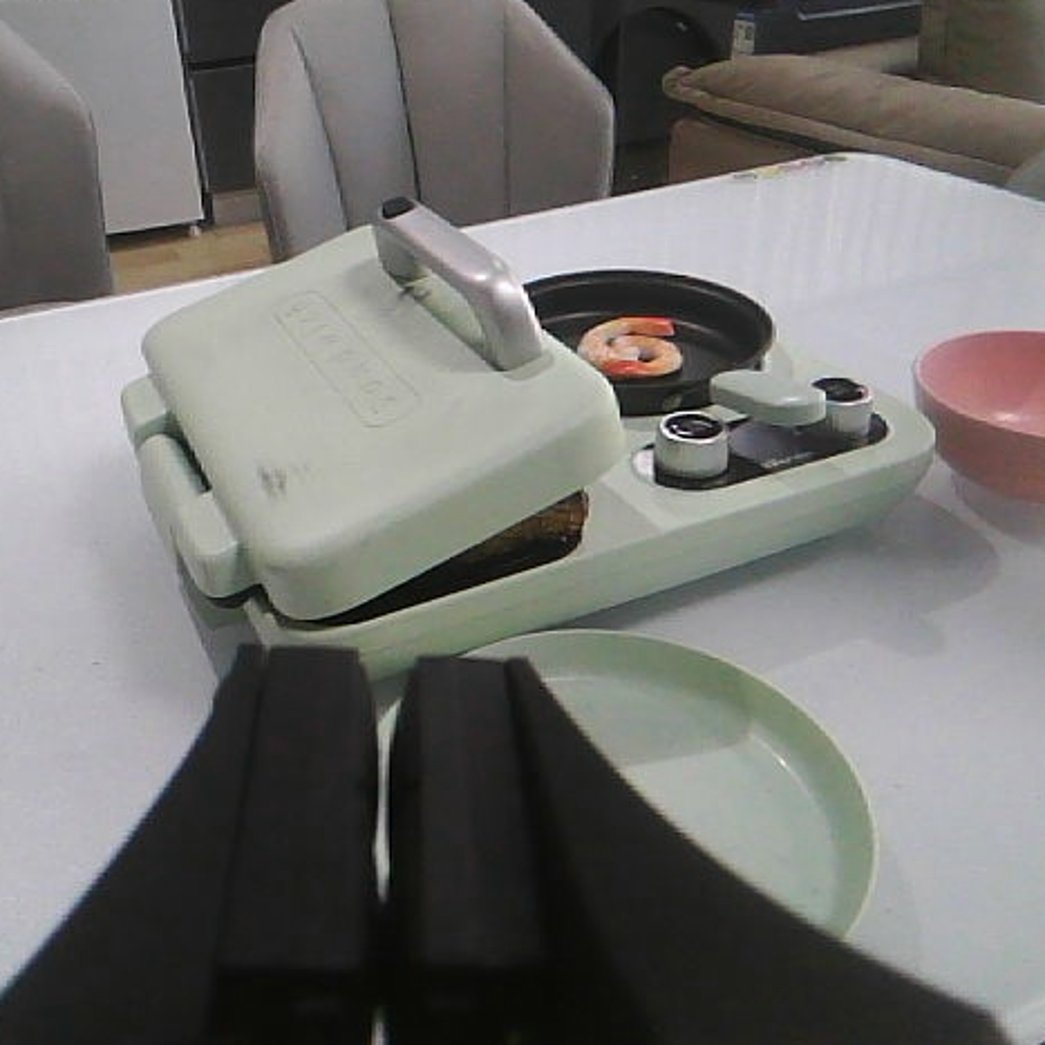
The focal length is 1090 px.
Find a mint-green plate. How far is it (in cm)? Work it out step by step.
Position in the image: (705, 739)
Opposite edges: (574, 631), (872, 878)
Size in pixels = sqrt((872 - 574)**2 + (878 - 631)**2) = 387 px
True size ~ 15.1 cm
Depth = focal length * true size / size in pixels = 1090 * 15.1 / 387 = 42.5 cm
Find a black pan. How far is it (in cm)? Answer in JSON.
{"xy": [721, 330], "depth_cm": 65.0}
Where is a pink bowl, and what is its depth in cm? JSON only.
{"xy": [1014, 403], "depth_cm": 59.6}
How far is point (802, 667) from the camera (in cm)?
48.8
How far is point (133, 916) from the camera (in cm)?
7.2
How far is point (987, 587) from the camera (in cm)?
52.7
